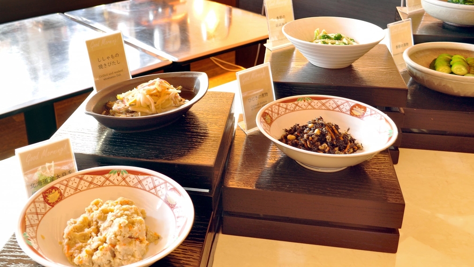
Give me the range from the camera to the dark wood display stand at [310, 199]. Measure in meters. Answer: 0.952
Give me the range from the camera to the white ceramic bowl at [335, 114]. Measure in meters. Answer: 1.081
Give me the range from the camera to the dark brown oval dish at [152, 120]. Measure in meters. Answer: 0.972
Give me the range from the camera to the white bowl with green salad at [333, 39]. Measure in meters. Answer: 1.283
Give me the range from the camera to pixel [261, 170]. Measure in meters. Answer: 1.002
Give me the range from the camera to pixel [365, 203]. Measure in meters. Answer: 0.940
